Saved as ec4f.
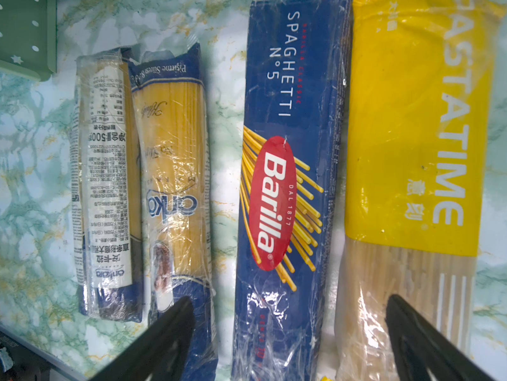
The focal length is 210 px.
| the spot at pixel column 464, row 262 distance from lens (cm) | 10.1 |
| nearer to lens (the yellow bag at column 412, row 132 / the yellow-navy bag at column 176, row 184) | yellow bag |
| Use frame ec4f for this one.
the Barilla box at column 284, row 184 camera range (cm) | 13.9 |
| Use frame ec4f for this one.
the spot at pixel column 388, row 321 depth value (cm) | 8.2 |
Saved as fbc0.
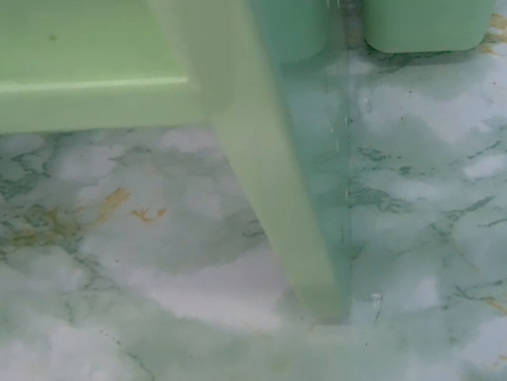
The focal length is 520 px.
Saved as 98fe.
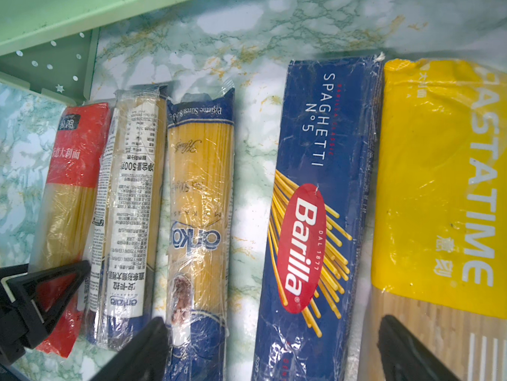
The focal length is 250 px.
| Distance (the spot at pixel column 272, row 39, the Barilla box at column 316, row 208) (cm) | 17.2 |
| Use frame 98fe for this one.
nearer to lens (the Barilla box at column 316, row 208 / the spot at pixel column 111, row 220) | Barilla box at column 316, row 208 |
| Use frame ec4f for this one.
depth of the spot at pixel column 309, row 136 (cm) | 13.5 |
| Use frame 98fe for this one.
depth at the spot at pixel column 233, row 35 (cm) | 27.3 |
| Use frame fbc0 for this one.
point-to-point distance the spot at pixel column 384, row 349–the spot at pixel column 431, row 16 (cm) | 11.8 |
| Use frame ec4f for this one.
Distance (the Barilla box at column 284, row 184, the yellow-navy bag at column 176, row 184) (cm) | 10.5 |
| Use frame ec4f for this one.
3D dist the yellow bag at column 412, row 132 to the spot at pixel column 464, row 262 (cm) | 7.5 |
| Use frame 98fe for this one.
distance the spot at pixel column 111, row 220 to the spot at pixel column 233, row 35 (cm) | 22.7 |
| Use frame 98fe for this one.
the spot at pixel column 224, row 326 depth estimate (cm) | 22.7 |
